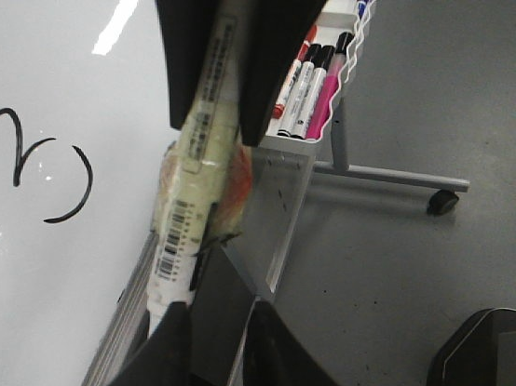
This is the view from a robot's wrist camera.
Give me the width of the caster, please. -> Close to 5.1cm.
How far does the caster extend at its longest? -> Best guess, 7.4cm.
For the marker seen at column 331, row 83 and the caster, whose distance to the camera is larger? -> The caster is further.
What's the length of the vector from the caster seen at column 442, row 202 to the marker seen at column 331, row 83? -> That's roughly 71.0cm.
